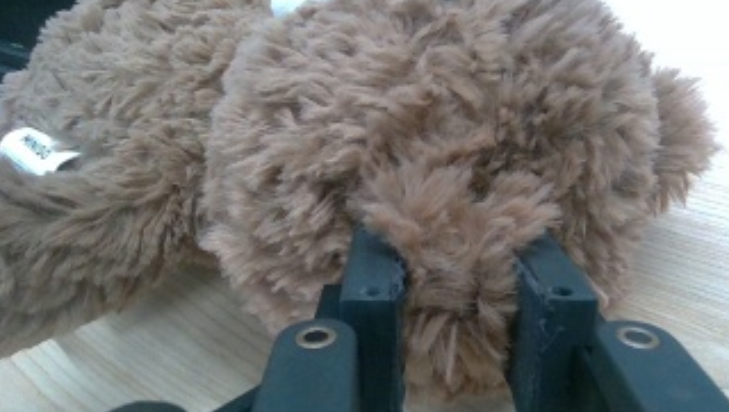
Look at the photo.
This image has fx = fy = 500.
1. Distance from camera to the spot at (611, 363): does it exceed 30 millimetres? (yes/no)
Yes.
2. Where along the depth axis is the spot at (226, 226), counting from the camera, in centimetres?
10.7 centimetres.
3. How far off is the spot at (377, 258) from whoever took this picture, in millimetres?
85 millimetres.
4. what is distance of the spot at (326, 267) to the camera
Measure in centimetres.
9.8 centimetres.
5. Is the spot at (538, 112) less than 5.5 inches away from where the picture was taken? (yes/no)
Yes.
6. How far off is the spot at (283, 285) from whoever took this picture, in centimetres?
10.0 centimetres.
